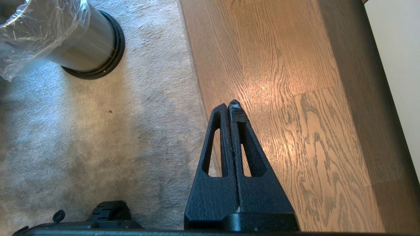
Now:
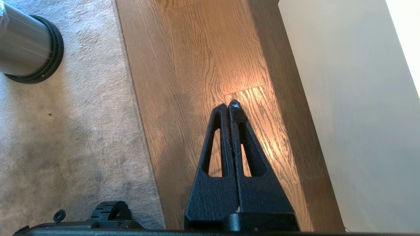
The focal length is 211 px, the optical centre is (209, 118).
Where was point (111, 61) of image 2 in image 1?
[176, 57]
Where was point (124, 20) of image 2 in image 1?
[188, 16]
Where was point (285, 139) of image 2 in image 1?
[356, 141]
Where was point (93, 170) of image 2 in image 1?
[156, 170]
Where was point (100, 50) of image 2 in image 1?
[164, 46]
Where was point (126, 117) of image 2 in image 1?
[191, 116]
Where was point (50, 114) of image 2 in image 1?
[110, 111]
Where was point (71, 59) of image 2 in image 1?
[132, 54]
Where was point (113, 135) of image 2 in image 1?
[177, 134]
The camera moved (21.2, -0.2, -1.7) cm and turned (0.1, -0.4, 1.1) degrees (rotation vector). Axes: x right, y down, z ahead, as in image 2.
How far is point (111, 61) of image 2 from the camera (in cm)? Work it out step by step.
In image 1: (176, 57)
Lens distortion: small
Without the rotation = (176, 57) rotated by (-0.1, 0.4, -1.1) degrees = (176, 58)
Disparity in x = 176 − 111 = 65 px
Pixels from centre = 176 − 209 = -33 px
Depth = (focal length × move right − pixels from centre × move ahead) / disparity = (211 × 21.2 − (-33) × (-1.7)) / 65 = (4473.2 − 56.1) / 65 = 4417.1 / 65 = 68.0 cm
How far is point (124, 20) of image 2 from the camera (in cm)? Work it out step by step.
In image 1: (188, 16)
Lens distortion: small
Without the rotation = (188, 16) rotated by (-0.1, 0.4, -1.1) degrees = (188, 17)
Disparity in x = 188 − 124 = 64 px
Pixels from centre = 188 − 209 = -21 px
Depth = (focal length × move right − pixels from centre × move ahead) / disparity = (211 × 21.2 − (-21) × (-1.7)) / 64 = (4473.2 − 35.7) / 64 = 4437.5 / 64 = 69.3 cm
